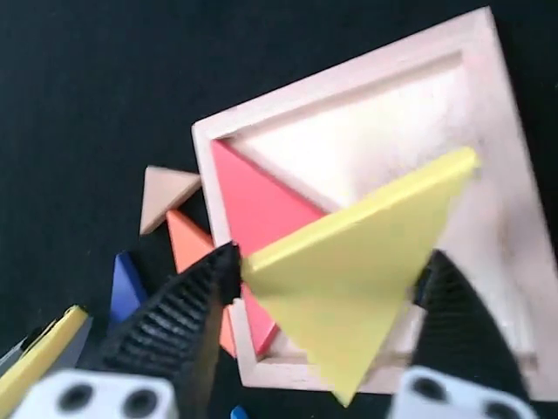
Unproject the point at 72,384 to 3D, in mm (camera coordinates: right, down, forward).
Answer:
(-39, 35, 76)

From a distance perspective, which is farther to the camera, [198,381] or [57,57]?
[57,57]

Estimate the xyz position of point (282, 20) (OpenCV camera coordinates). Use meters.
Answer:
(0.004, -0.078, 0.169)

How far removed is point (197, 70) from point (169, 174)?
5.3 centimetres

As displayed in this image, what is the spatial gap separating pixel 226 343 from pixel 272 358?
0.079 ft

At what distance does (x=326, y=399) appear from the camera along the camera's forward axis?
0.551ft

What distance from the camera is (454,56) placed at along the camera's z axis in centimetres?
13.3

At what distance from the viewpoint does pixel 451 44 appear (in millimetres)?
133

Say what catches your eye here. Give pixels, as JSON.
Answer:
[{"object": "tilted yellow triangle", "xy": [366, 236]}]

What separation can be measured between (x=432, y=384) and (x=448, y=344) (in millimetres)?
13

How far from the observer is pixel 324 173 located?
162 mm

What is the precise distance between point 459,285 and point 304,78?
3.96 inches

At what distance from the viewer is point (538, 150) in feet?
0.409

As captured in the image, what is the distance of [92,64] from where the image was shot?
0.776 feet

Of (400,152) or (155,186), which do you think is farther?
(155,186)

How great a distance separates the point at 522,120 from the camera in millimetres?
127

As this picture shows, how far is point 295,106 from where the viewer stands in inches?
6.45

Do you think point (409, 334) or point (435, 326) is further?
point (409, 334)
